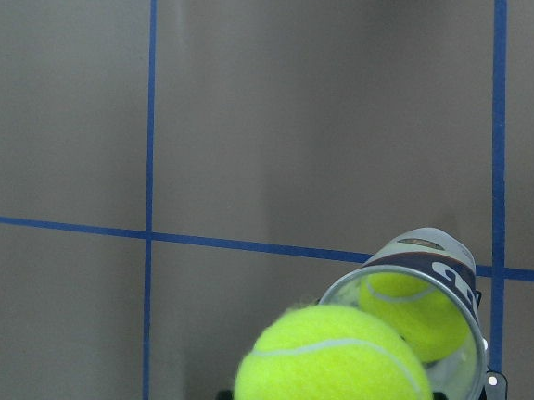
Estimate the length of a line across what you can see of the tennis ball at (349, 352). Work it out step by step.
Real size: about 5.5 cm
Edge pixels: (250, 352), (412, 352)
Size in pixels = 412 - 250 = 162 px
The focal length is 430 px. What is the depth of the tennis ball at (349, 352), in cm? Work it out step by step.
Depth = focal length * real size / size in pixels = 430 * 5.5 / 162 = 14.6 cm
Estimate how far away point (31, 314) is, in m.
0.63
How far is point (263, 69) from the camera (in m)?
0.47
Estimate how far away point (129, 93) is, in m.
0.55
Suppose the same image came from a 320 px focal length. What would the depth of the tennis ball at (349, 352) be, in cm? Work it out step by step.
Depth = focal length * real size / size in pixels = 320 * 5.5 / 162 = 10.9 cm
